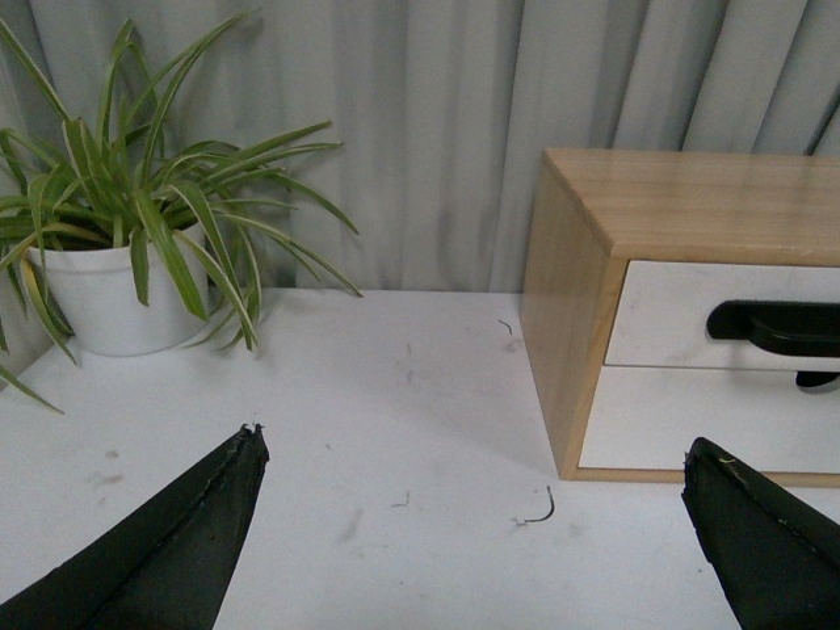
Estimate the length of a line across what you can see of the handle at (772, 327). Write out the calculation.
Actual span ≈ 3.4 cm
Opposite edges: (772, 352), (774, 302)
Span in pixels = √((774 − 772)² + (352 − 302)²) = 50 px
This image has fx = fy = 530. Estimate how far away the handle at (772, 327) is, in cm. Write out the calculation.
Depth = focal length × actual span / span in pixels = 530 × 3.4 / 50 = 36.0 cm
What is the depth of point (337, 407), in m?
0.508
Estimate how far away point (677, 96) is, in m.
0.567
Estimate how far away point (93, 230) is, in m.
0.525
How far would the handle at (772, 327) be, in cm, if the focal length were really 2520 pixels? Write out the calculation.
Depth = focal length × actual span / span in pixels = 2520 × 3.4 / 50 = 171.4 cm
